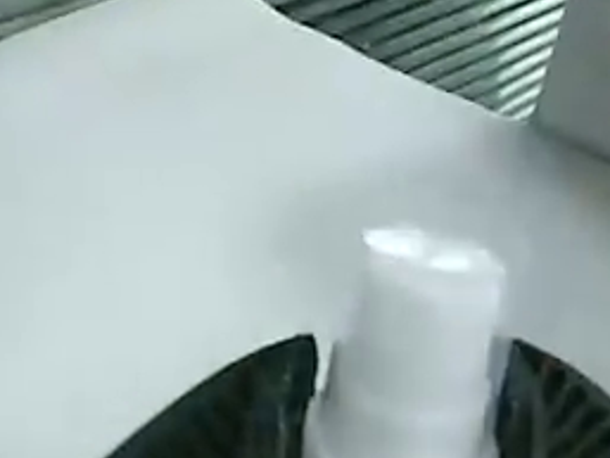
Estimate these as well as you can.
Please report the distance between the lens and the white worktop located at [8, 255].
50.4 cm.
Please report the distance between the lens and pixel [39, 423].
42.5 cm.
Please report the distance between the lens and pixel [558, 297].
47.4 cm.
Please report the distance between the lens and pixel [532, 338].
45.5 cm.
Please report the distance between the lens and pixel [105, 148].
57.2 cm.
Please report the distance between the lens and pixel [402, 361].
12.4 cm.
